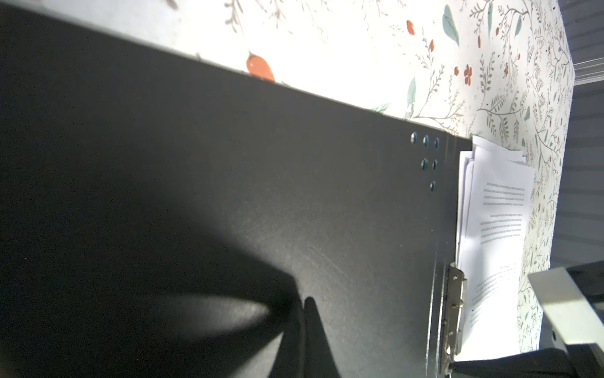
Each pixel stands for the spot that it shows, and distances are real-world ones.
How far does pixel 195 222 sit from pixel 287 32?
3.05 inches

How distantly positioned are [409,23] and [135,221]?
0.561 ft

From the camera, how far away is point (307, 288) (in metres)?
0.100

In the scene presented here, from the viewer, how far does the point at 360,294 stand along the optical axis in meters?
0.122

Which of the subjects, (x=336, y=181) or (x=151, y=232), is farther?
(x=336, y=181)

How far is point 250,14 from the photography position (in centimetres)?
7.7

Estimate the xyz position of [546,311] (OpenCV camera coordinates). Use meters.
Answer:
(0.147, 0.069, 0.127)

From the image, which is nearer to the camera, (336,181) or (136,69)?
(136,69)

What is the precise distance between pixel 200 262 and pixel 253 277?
0.84 inches

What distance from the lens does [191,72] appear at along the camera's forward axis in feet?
0.222

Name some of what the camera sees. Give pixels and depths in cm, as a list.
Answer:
- metal clip (454, 311): 18.7 cm

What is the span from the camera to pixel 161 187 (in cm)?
6.5

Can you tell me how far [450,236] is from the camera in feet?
0.605

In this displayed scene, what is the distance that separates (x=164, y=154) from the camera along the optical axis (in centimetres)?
6.5

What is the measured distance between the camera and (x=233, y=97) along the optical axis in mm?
75

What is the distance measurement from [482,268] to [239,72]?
0.301 m

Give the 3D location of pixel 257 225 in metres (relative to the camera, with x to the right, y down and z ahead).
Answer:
(-0.018, 0.013, 0.084)

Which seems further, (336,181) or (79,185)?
(336,181)
